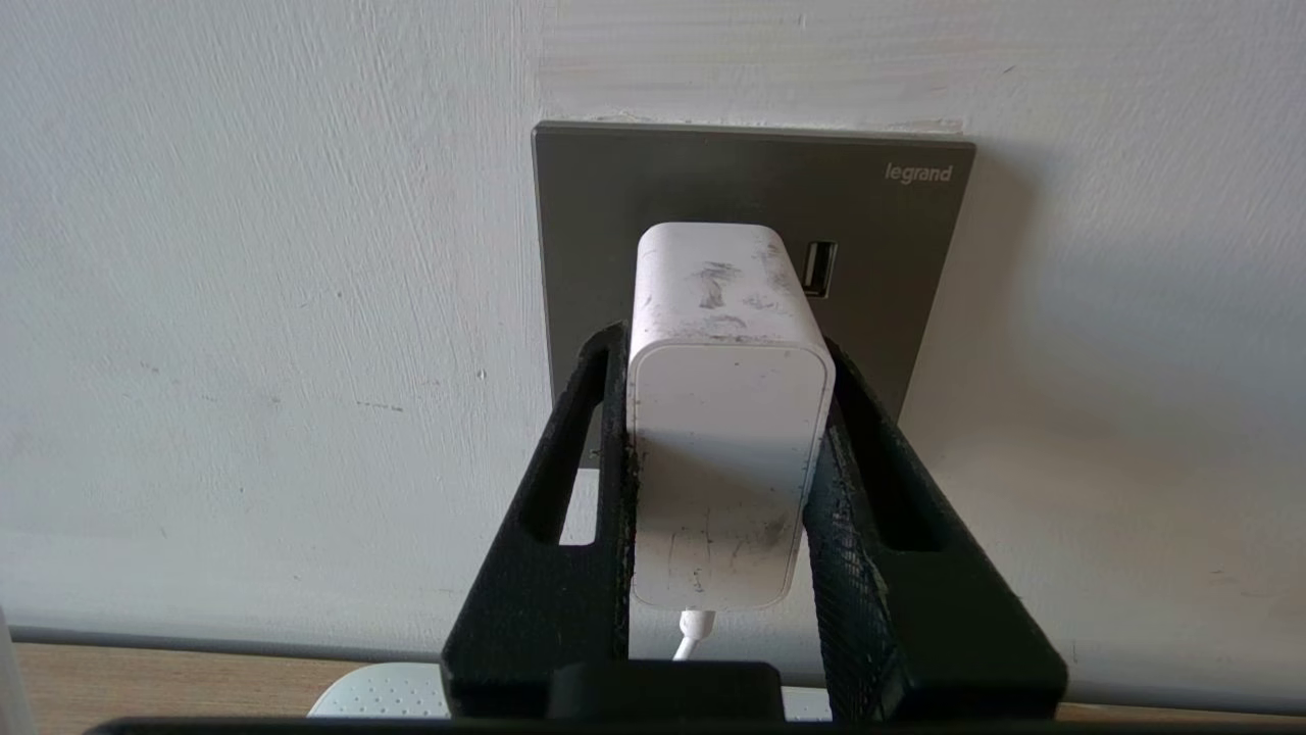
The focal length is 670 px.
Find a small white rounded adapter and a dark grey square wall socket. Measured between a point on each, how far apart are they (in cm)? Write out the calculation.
Small white rounded adapter: pixel (725, 409), depth ≈ 9.8 cm
Dark grey square wall socket: pixel (612, 204), depth ≈ 14.3 cm
Difference across the image ≈ 4.6 cm
Depth difference = 14.3 − 9.8 = 4.5 cm
Straight-line distance = √(difference across the image² + depth difference²) = √(4.6² + 4.5²) = 6.4 cm
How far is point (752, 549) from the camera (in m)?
0.113
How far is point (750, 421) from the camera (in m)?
0.099
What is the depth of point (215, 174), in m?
0.153
